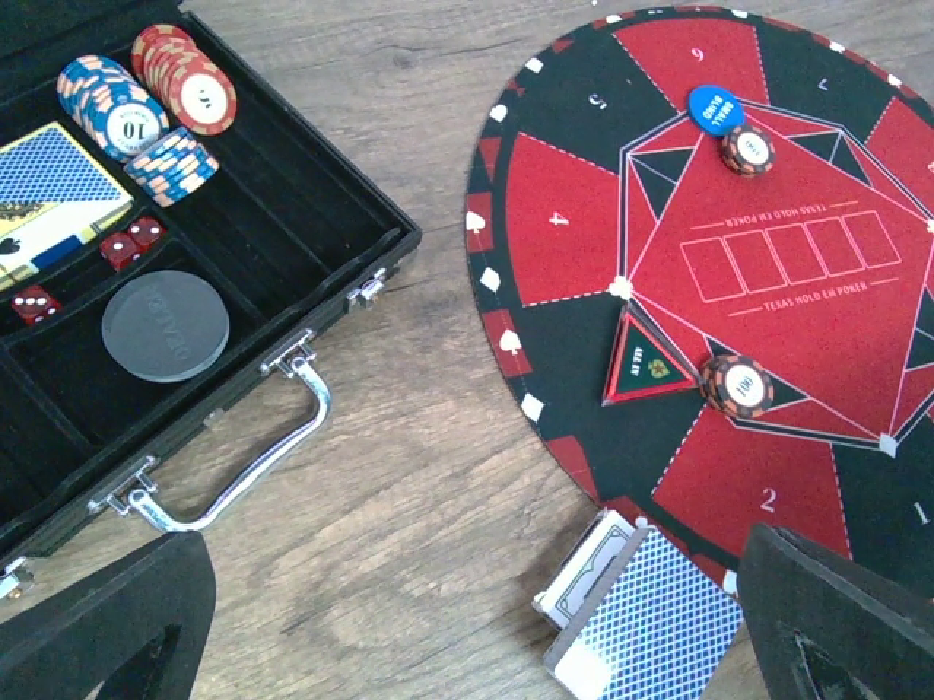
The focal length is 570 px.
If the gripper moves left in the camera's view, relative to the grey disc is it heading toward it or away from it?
toward it

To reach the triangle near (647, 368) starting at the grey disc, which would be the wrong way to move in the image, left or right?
left

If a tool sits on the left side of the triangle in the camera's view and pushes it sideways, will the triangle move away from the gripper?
yes

